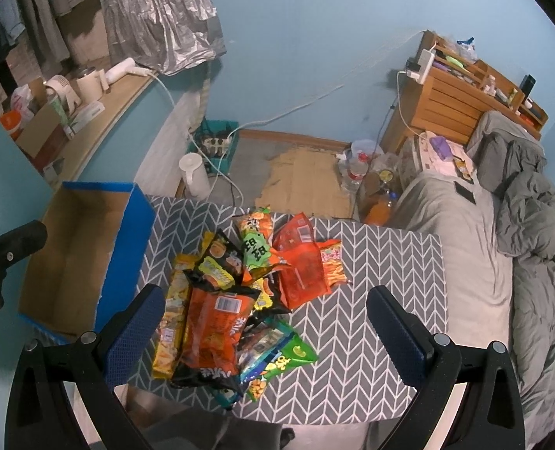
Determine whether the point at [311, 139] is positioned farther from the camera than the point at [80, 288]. yes
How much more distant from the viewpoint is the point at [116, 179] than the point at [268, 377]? 0.43 metres
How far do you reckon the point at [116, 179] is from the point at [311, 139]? 1.31 metres
